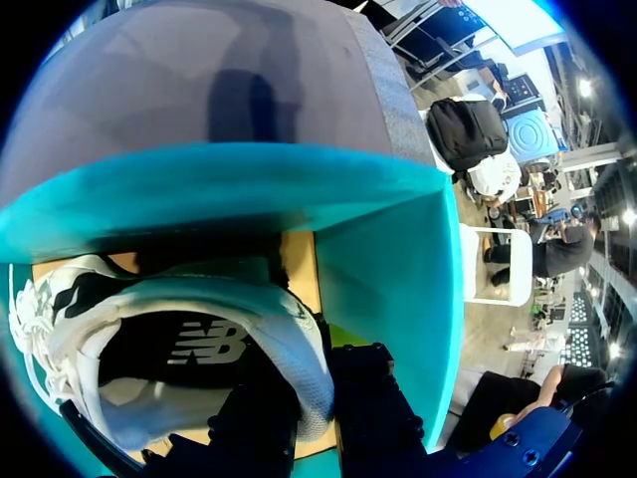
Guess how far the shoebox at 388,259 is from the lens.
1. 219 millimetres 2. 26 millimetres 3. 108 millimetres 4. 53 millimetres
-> 3
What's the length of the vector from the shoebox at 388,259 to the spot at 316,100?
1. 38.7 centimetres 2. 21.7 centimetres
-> 2
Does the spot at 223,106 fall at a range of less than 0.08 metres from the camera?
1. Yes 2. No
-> 2
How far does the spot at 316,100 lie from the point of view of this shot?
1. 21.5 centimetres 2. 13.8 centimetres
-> 1
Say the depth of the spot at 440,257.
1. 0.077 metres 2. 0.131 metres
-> 1
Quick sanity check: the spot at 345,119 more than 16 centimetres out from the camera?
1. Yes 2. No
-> 1
